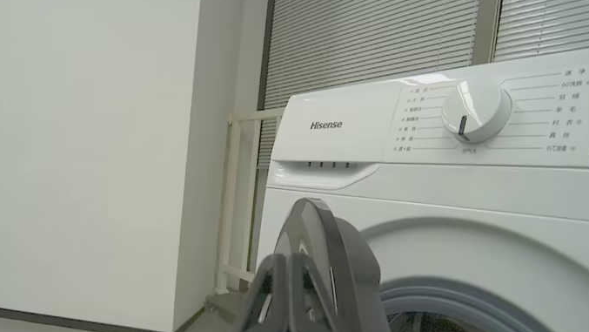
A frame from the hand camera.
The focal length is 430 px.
In three-dimensional space, how far apart are the surface at (97, 145) and the surface at (107, 67)?
1.1 feet
Could you work out the distance between the surface at (525, 84) and the surface at (143, 179)?
5.4 feet
Now find how far the surface at (206, 204) is from the surface at (121, 267).
1.5 feet
Which is closer to the camera if you compare the surface at (206, 204) and the surface at (525, 84)?
the surface at (525, 84)
Camera-to-surface at (121, 267) range?
5.8 feet
The surface at (123, 292) — depth?
5.8 feet
Report the depth value at the surface at (107, 67).
5.8 feet
